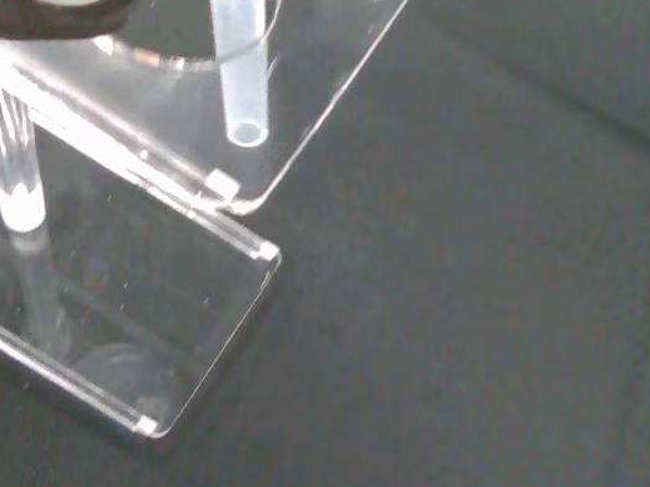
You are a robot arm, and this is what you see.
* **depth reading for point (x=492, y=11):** 0.481 m
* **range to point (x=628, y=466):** 0.373 m
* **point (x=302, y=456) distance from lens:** 0.330 m
